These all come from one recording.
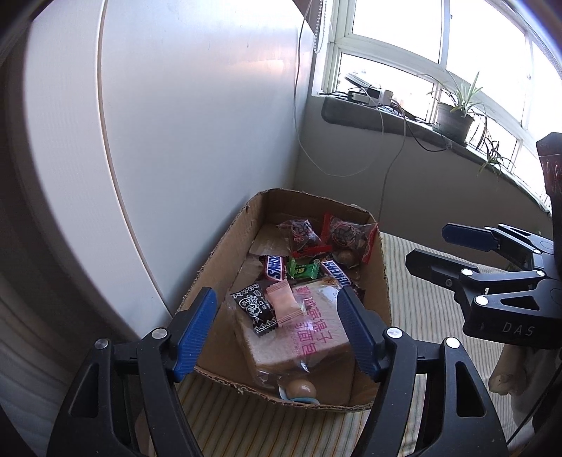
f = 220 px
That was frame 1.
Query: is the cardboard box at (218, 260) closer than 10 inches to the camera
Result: Yes.
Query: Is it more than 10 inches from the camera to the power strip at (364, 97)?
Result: Yes.
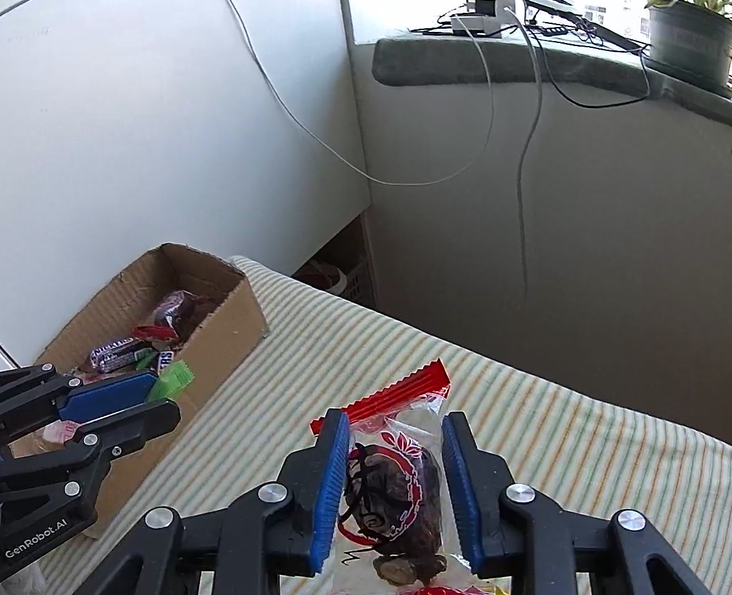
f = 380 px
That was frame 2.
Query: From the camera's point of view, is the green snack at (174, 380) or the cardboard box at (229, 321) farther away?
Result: cardboard box
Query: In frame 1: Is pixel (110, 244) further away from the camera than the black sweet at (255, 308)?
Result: No.
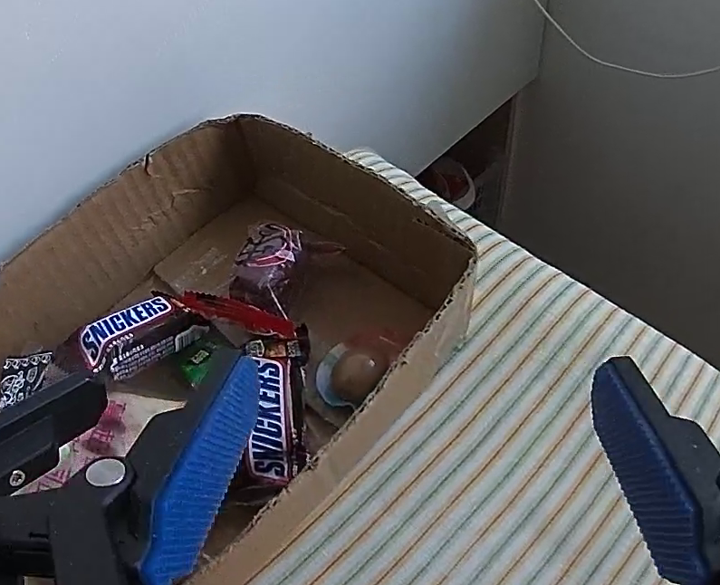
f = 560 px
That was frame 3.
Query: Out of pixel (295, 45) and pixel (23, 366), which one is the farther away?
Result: pixel (295, 45)
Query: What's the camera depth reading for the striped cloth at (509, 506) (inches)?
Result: 8.5
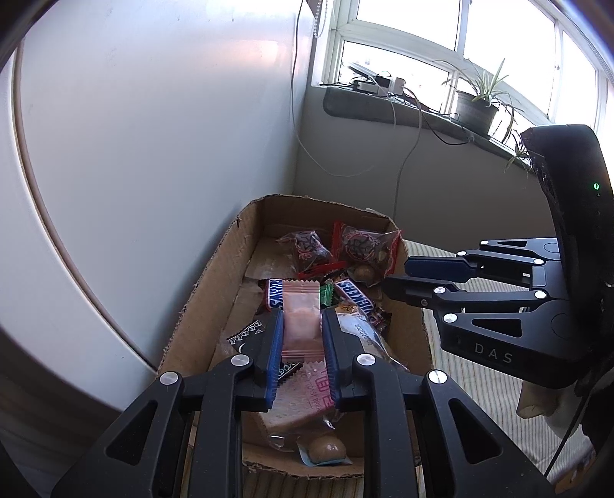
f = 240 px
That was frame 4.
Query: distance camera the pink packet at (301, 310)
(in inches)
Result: 4.9
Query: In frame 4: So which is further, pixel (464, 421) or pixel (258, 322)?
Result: pixel (258, 322)
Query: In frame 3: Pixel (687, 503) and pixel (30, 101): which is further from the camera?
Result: pixel (30, 101)
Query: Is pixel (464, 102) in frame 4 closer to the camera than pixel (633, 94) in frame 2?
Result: No.
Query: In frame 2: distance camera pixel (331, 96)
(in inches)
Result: 21.1
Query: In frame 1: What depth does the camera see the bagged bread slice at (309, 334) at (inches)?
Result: 6.6
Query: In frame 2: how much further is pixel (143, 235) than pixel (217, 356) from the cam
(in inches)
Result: 3.4
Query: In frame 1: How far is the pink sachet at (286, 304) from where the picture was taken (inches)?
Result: 6.9
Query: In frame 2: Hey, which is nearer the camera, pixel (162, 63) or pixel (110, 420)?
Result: pixel (110, 420)
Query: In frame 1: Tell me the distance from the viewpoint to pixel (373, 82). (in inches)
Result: 39.6
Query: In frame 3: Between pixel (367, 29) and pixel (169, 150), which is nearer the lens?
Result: pixel (169, 150)
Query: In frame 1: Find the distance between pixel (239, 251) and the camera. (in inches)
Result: 10.1
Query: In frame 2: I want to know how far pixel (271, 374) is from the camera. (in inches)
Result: 11.7
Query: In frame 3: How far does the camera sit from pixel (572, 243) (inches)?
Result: 27.9
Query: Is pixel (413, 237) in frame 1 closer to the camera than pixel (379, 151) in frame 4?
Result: No.
